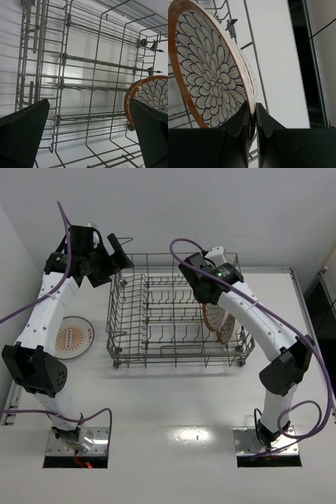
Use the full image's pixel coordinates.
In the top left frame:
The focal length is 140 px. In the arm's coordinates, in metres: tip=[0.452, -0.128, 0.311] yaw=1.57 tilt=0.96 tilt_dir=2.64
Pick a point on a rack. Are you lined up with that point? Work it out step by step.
Rack: at (86, 62)
Where the gripper would land if lowered straight down: (34, 85)
Error right in the image: about 0.171 m
Error up in the image: about 0.070 m
Image right, in the arm's axes = (cos(yaw), sin(yaw)) = (cos(1.57), sin(1.57)) = (0.001, 1.000)
Image up, in the arm's axes = (-sin(yaw), cos(yaw)) = (-1.000, 0.001)
Move = error right * image right + error up * image up = 0.171 * (0.001, 1.000) + 0.070 * (-1.000, 0.001) = (-0.070, 0.171) m
New position = tip + move = (0.452, -0.128) + (-0.070, 0.171) = (0.382, 0.043) m
Distance to move = sqrt((-0.070)^2 + 0.171^2) = 0.185 m
Lined up (within 0.02 m)? 0.185 >= 0.02, so no
